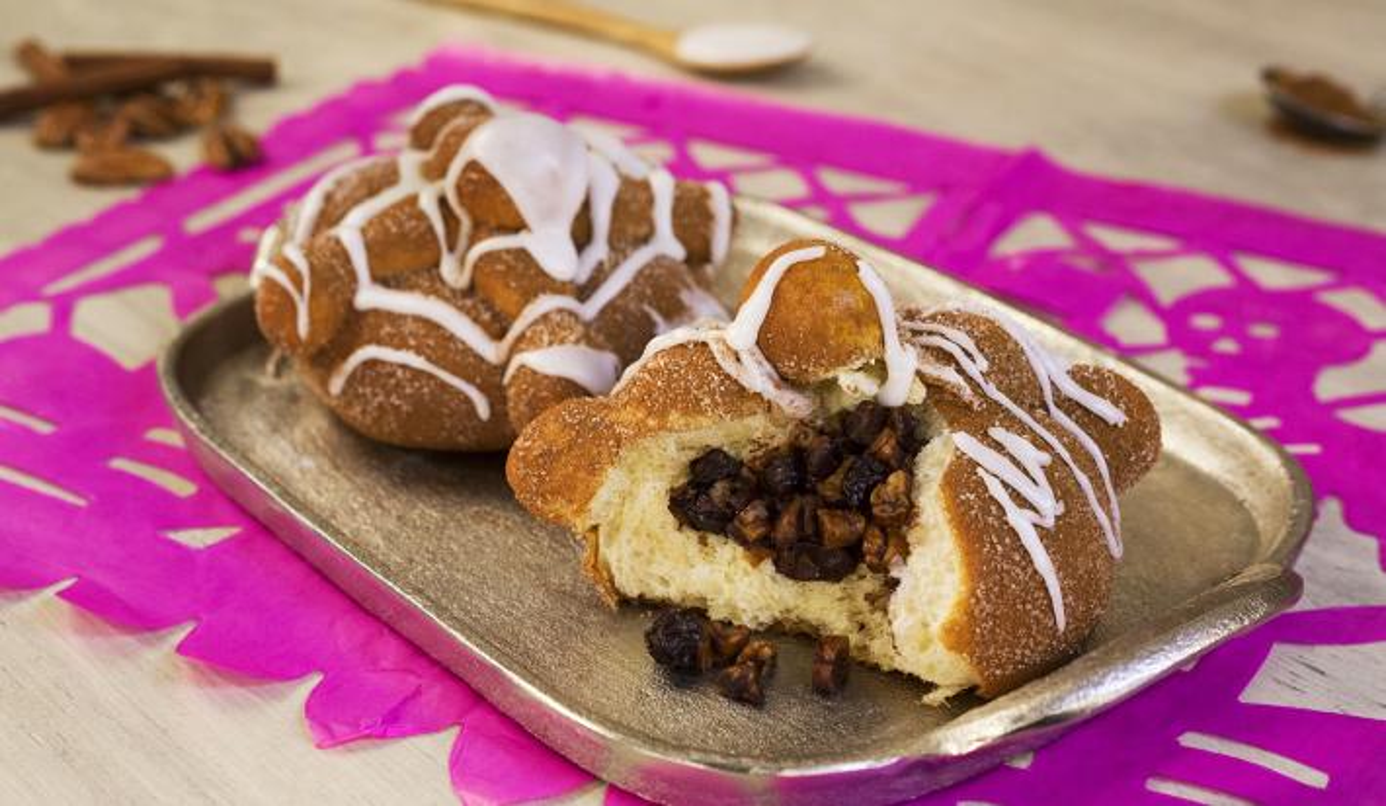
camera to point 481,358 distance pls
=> 47.8 centimetres
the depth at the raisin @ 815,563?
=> 42.4 centimetres
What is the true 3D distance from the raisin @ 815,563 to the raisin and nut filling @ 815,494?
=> 1.2 centimetres
